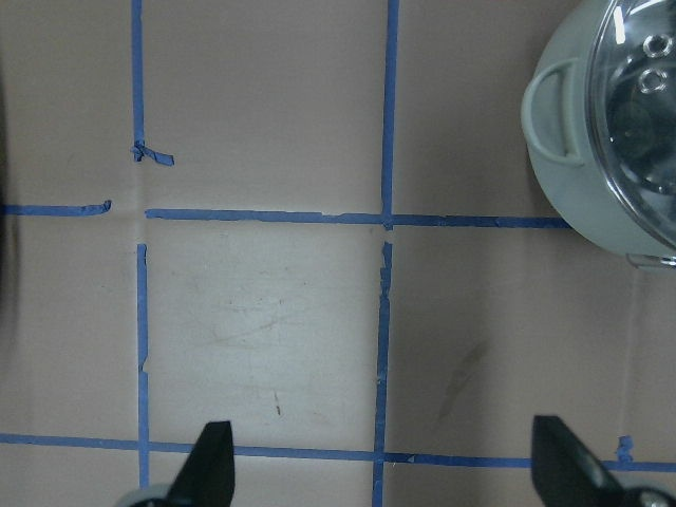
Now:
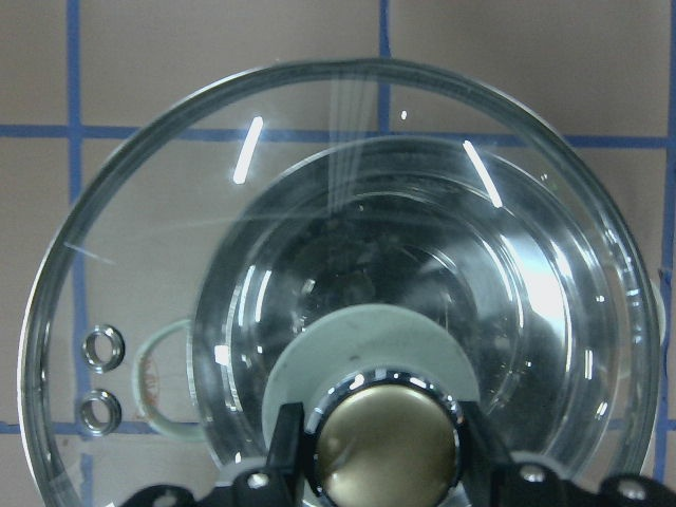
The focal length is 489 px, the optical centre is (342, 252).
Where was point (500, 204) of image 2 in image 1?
out of view
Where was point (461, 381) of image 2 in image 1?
out of view
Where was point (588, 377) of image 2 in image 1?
out of view
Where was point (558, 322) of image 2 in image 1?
out of view
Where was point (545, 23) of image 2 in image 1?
out of view
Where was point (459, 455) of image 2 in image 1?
moved
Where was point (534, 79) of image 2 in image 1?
out of view
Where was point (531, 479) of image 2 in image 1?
on the gripper
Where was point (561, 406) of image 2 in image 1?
out of view
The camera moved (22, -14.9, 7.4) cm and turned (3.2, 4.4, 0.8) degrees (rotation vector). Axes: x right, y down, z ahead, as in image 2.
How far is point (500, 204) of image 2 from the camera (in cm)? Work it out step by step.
In image 1: out of view, so can't triangulate
Estimated depth ≈ 22.6 cm
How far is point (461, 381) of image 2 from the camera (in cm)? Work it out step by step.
In image 1: out of view, so can't triangulate
Estimated depth ≈ 16.2 cm
